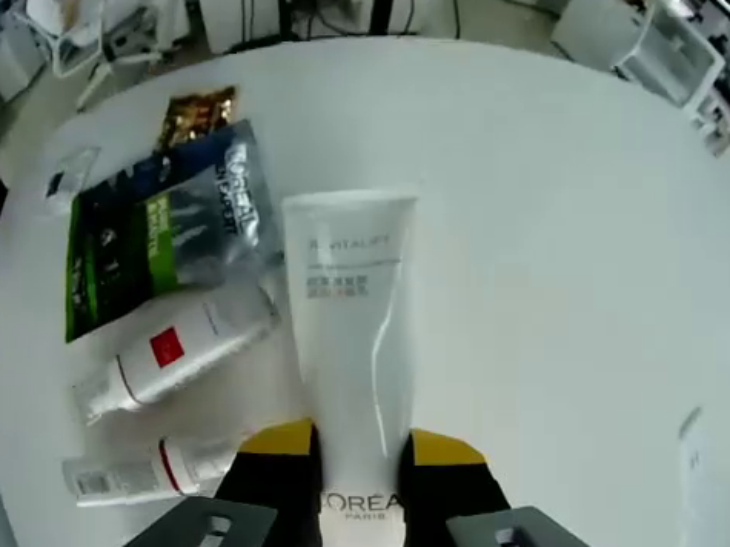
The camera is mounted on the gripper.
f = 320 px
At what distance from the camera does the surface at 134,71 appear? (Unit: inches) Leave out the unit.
48.4
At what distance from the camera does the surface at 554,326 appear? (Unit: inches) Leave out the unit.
6.9
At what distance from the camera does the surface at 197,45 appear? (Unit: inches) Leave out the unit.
51.3
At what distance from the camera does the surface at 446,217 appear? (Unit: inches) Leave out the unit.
7.5
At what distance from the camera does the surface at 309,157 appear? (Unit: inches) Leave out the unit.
7.8
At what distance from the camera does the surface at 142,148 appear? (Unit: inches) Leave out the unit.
7.6
